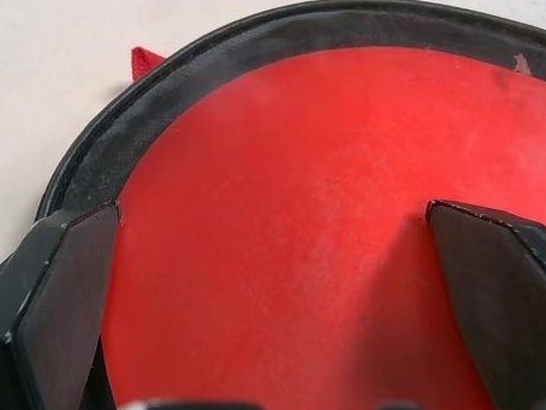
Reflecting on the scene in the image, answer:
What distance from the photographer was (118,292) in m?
0.10

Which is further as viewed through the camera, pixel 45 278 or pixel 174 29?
pixel 174 29

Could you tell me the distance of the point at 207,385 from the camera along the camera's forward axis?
0.294 ft

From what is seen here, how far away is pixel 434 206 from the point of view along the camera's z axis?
0.359 ft

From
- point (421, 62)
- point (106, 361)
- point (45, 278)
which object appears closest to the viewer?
point (45, 278)

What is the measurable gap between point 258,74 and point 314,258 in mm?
58

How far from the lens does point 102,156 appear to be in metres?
0.12

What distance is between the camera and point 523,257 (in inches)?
2.91

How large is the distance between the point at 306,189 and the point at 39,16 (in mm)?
122

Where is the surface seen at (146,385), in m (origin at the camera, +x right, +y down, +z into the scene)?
(-0.024, 0.034, 0.089)

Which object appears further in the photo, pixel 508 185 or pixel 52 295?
pixel 508 185

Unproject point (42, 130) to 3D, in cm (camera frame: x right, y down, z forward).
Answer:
(-6.8, -2.2, 13.3)

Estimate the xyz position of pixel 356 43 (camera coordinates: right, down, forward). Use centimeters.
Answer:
(2.5, -5.0, 14.3)

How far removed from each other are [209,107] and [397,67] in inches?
2.21

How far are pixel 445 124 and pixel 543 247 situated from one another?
6.0 cm

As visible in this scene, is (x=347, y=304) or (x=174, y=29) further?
(x=174, y=29)

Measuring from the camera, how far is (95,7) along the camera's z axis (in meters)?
0.16

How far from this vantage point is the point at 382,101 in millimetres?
130

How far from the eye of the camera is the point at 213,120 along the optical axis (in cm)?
12.4

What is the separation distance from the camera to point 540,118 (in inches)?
5.12

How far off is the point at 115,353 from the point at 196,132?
0.189 feet

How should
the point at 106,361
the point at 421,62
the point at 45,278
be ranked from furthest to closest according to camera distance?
the point at 421,62
the point at 106,361
the point at 45,278

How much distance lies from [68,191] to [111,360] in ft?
0.14
